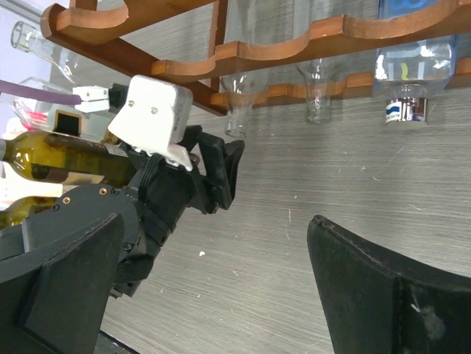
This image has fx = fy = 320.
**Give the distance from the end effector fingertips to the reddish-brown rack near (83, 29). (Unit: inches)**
Roughly 8.6 inches

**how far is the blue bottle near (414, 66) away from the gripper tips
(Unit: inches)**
Roughly 9.3 inches

